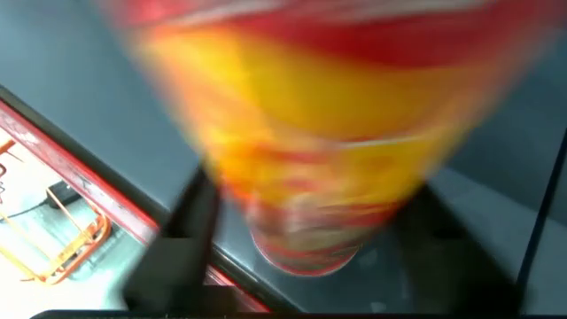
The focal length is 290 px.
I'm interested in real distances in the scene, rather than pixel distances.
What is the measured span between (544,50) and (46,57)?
1.330ft

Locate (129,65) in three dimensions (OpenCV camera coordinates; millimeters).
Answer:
(-123, -76, 232)

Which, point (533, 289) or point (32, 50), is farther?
point (32, 50)

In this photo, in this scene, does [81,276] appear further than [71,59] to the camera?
Yes

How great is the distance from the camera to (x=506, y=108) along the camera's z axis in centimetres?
20.7

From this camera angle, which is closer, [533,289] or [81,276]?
[533,289]

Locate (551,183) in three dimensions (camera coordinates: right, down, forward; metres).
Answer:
(0.175, 0.016, 0.185)

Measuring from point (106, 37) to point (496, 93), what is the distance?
318 millimetres

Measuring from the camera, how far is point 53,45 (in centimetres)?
25.0

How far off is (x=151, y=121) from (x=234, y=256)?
4.50 inches

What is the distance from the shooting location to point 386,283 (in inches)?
6.31

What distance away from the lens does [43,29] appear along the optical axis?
26.0 cm

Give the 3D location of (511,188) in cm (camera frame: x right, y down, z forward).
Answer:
(15.0, 1.9, 18.6)

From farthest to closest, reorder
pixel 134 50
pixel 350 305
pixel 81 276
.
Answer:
pixel 81 276, pixel 134 50, pixel 350 305

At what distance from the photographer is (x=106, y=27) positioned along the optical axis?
0.253 metres

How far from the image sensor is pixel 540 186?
0.607ft

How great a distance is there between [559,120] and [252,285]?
23.8 centimetres

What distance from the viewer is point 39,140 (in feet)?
0.686

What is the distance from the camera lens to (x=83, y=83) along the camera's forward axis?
0.228 meters

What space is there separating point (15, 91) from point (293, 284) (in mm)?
261

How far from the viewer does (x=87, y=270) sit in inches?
39.85

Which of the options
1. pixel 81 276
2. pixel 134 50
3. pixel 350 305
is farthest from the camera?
pixel 81 276

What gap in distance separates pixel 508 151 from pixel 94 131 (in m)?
0.291
